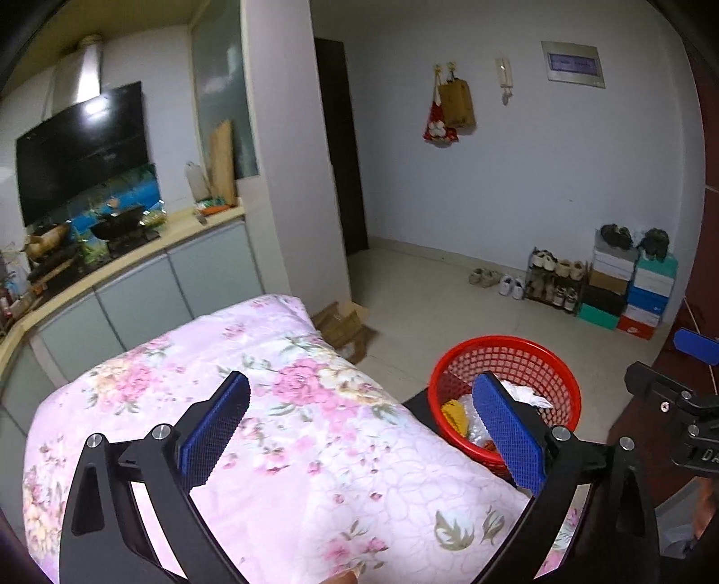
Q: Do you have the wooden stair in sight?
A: No.
Q: Locate the pink flowered quilt and estimate the distance from the camera (centimeters).
A: 279,426, 26.8 cm
Q: how far is it the surface at 180,130 to the surface at 359,237
A: 180.1 cm.
